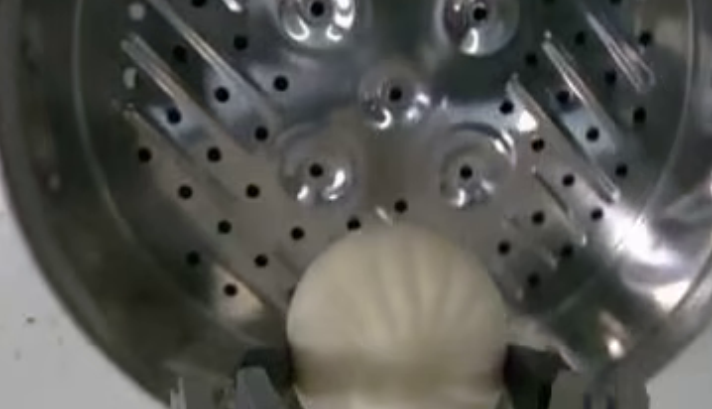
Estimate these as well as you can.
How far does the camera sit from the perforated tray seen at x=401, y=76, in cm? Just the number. 29.6
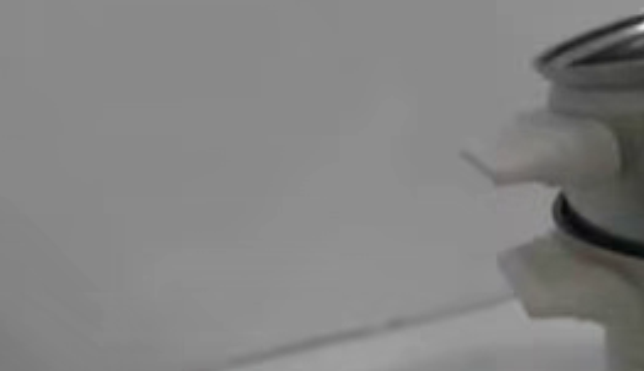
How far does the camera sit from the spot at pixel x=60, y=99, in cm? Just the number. 67.8
